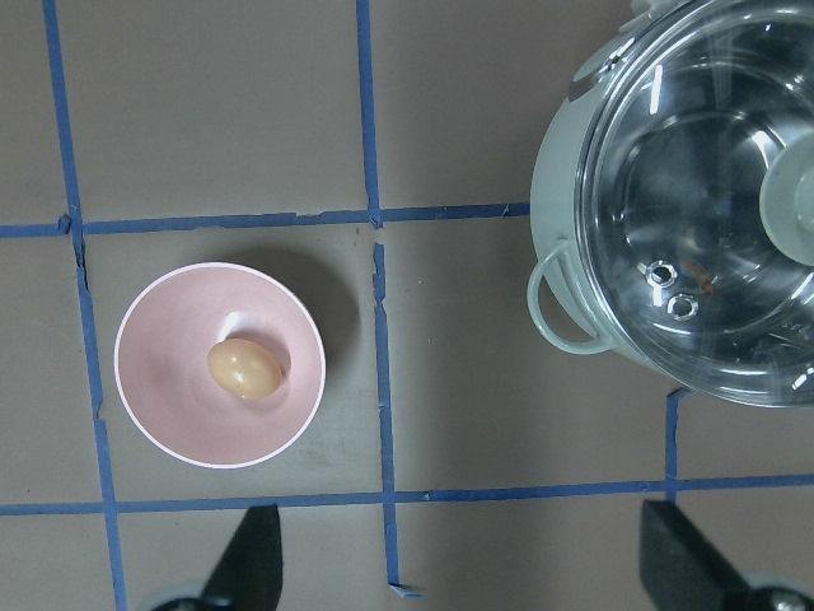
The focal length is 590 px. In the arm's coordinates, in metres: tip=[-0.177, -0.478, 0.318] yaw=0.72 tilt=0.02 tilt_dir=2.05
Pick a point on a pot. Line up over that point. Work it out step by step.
Pot: pixel (560, 166)
Spot straight below the gripper: (427, 339)
Gap right in the picture ~ 0.085 m
Gap up in the picture ~ 0.125 m
Picture right, in the arm's axes = (cos(yaw), sin(yaw)) = (cos(0.72), sin(0.72)) = (0.752, 0.659)
Picture up, in the arm's axes = (-sin(yaw), cos(yaw)) = (-0.659, 0.752)
Move = gap right * picture right + gap up * picture up = 0.085 * (0.752, 0.659) + 0.125 * (-0.659, 0.752) = (-0.018, 0.150) m
Target = tip + move = (-0.177, -0.478) + (-0.018, 0.150) = (-0.195, -0.328) m
Distance to move = sqrt((-0.018)**2 + 0.150**2) = 0.151 m
Lined up already (within 0.02 m)? 0.151 >= 0.02, so no
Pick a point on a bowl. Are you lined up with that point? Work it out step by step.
Bowl: pixel (159, 413)
Spot straight below the gripper: (427, 339)
Gap right in the picture ~ -0.203 m
Gap up in the picture ~ -0.044 m
Picture right, in the arm's axes = (cos(yaw), sin(yaw)) = (cos(0.72), sin(0.72)) = (0.752, 0.659)
Picture up, in the arm's axes = (-sin(yaw), cos(yaw)) = (-0.659, 0.752)
Move = gap right * picture right + gap up * picture up = -0.203 * (0.752, 0.659) + (-0.044) * (-0.659, 0.752) = (-0.124, -0.167) m
Target = tip + move = (-0.177, -0.478) + (-0.124, -0.167) = (-0.301, -0.645) m
Distance to move = sqrt((-0.124)**2 + (-0.167)**2) = 0.208 m
Lined up (within 0.02 m)? 0.208 >= 0.02, so no
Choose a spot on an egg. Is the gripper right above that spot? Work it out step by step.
Egg: pixel (244, 368)
Spot straight below the gripper: (427, 339)
Gap right in the picture ~ -0.139 m
Gap up in the picture ~ -0.013 m
Picture right, in the arm's axes = (cos(yaw), sin(yaw)) = (cos(0.72), sin(0.72)) = (0.752, 0.659)
Picture up, in the arm's axes = (-sin(yaw), cos(yaw)) = (-0.659, 0.752)
Move = gap right * picture right + gap up * picture up = -0.139 * (0.752, 0.659) + (-0.013) * (-0.659, 0.752) = (-0.096, -0.101) m
Target = tip + move = (-0.177, -0.478) + (-0.096, -0.101) = (-0.273, -0.579) m
Distance to move = sqrt((-0.096)**2 + (-0.101)**2) = 0.139 m
Lined up (within 0.02 m)? 0.139 >= 0.02, so no
